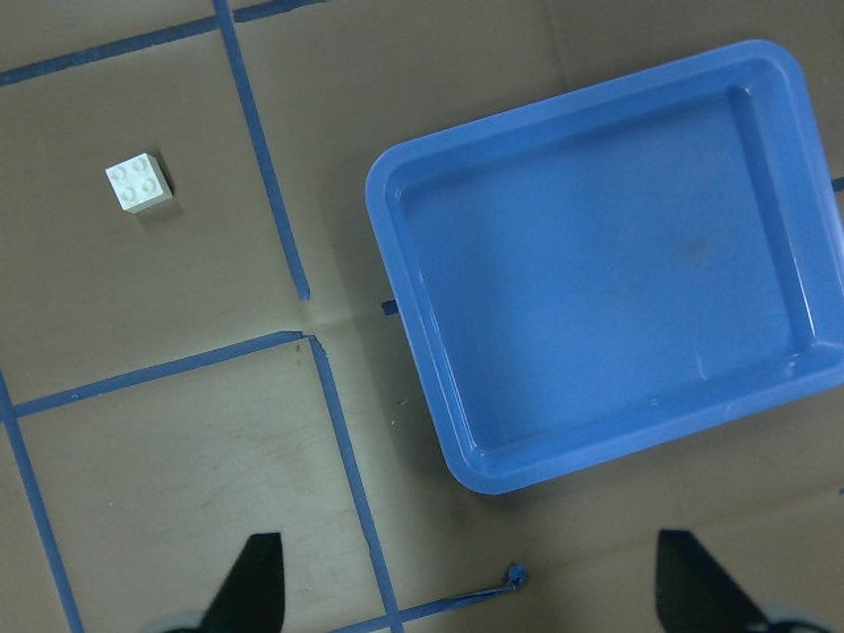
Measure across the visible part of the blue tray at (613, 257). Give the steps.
Actual size ≈ 26.5 cm
Edge pixels: (570, 93), (675, 438)
Apparent size = √((675 - 570)² + (438 - 93)²) = 361 px
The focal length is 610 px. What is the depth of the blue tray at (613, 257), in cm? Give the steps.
Depth = focal length × actual size / apparent size = 610 × 26.5 / 361 = 44.8 cm
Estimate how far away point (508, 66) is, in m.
0.467
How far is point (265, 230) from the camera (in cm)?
46.6
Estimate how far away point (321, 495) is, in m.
0.477
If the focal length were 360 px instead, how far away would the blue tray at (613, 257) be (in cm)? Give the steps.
Depth = focal length × actual size / apparent size = 360 × 26.5 / 361 = 26.4 cm
